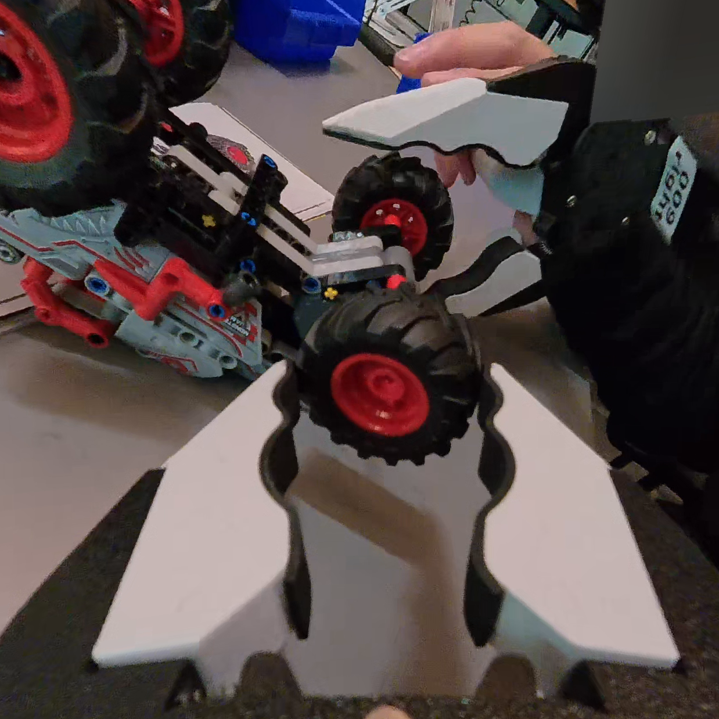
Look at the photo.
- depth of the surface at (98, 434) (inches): 6.6
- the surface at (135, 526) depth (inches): 3.1
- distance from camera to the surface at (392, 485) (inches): 8.2
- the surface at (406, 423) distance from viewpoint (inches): 5.3
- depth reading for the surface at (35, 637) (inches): 2.4
